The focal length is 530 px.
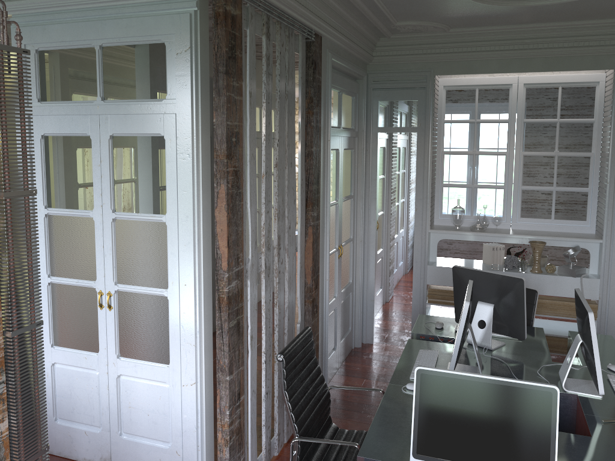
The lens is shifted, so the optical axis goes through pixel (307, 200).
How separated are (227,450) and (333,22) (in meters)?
2.83

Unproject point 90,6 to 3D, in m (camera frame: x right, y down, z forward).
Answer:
(-1.22, -1.10, 3.00)

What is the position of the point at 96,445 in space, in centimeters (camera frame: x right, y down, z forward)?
(-131, 153, 332)

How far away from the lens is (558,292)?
4.78 m

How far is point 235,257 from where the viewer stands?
8.69 feet

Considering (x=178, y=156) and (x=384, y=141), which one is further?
(x=384, y=141)

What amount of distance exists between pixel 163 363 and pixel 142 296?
411 millimetres

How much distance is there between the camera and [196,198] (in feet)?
9.55

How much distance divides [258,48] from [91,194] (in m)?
2.90

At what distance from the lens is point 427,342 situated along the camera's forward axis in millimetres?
3482

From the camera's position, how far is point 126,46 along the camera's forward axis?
297 cm

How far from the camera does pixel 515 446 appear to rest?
5.97ft

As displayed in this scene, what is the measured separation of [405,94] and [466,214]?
1353 millimetres

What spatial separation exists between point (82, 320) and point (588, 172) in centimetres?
443

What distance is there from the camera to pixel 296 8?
122 inches

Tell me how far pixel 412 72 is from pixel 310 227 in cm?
209

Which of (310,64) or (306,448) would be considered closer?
(306,448)

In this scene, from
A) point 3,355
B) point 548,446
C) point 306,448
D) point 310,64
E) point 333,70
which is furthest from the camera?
point 333,70

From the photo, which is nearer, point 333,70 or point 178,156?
point 178,156

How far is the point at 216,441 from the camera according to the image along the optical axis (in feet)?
11.9

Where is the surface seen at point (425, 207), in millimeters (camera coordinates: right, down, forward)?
(1125, 69, 5071)

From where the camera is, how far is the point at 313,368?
288cm

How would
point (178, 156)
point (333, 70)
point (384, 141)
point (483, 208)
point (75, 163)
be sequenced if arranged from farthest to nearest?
point (384, 141) → point (483, 208) → point (333, 70) → point (75, 163) → point (178, 156)
